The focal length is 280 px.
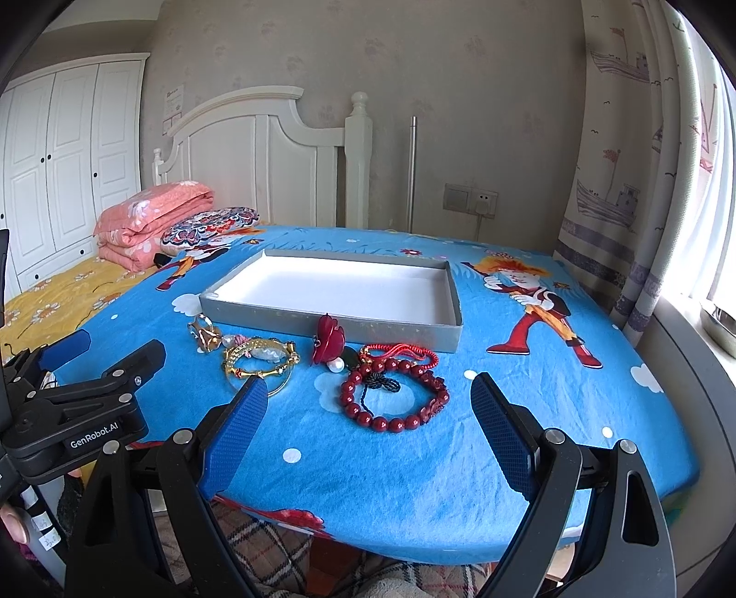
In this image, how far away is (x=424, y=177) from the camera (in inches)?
33.82

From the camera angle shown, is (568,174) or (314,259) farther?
(568,174)

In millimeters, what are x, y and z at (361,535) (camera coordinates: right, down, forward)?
(-5, 136, 126)

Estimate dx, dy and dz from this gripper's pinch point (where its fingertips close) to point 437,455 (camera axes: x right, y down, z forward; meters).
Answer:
(0.045, 0.067, 0.041)

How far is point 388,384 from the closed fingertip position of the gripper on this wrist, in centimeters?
10.0

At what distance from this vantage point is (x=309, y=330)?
0.279 m

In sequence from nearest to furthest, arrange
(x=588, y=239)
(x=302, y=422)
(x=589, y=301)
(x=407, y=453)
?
(x=407, y=453) < (x=302, y=422) < (x=589, y=301) < (x=588, y=239)

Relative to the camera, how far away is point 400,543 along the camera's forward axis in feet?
0.392

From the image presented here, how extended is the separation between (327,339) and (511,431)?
17.6cm

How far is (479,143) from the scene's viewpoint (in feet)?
2.425

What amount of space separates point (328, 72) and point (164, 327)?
3.394 feet

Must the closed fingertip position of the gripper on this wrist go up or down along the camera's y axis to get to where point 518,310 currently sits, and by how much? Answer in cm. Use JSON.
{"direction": "up", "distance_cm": 2.8}

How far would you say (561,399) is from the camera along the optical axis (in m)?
0.205

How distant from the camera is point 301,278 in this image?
39.7 cm

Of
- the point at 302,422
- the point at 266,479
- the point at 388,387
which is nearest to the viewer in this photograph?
the point at 266,479

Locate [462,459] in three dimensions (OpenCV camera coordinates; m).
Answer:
(0.064, 0.106, 0.166)

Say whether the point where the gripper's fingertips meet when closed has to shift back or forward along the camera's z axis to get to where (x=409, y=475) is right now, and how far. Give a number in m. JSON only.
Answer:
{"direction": "forward", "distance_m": 0.028}

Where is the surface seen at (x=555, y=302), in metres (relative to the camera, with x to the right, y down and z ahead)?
(0.284, -0.002, 0.368)

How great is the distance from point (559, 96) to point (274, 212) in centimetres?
115.5

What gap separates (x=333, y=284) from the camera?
0.384 metres

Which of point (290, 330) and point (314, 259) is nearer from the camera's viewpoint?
point (290, 330)

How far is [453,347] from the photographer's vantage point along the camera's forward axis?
0.863ft

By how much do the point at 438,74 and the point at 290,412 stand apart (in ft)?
3.260

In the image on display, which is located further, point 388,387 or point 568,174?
point 568,174

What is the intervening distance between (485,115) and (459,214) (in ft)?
1.150

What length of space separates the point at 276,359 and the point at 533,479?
0.749 ft

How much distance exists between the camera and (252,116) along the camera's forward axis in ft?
3.045
